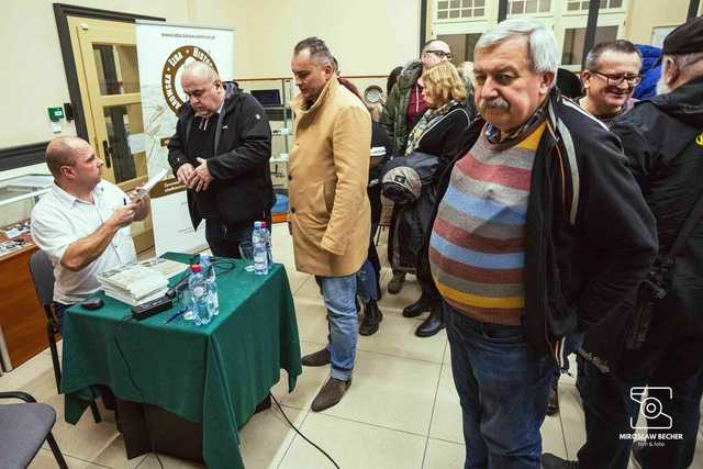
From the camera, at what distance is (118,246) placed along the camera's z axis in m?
2.02

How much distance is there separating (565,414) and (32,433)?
213cm

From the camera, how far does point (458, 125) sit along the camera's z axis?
7.22ft

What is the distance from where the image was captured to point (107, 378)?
1.73 m

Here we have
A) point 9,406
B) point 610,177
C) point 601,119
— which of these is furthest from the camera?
point 601,119

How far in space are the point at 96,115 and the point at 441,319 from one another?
123 inches

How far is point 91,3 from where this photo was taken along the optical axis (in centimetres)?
344

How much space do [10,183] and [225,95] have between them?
1700 millimetres

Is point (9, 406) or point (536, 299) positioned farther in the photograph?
point (9, 406)

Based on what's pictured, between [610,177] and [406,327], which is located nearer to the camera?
[610,177]

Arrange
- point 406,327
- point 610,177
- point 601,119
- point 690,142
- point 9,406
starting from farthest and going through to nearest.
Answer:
point 406,327
point 601,119
point 9,406
point 690,142
point 610,177

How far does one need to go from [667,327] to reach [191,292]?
1.49 m

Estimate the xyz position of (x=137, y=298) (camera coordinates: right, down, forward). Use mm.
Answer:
(-766, 229, 1595)

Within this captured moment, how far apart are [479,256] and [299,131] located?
1.07 m

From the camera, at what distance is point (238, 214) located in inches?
90.0

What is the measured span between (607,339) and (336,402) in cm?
127

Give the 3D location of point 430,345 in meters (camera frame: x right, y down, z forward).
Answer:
(0.47, 0.66, 2.64)

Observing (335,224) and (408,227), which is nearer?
(335,224)

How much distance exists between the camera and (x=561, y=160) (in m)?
1.00

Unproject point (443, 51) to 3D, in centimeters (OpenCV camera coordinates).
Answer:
(59, -117, 284)

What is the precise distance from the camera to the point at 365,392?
2.25 metres

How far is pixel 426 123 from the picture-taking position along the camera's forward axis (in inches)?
92.0

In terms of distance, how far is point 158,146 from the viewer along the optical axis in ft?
11.7
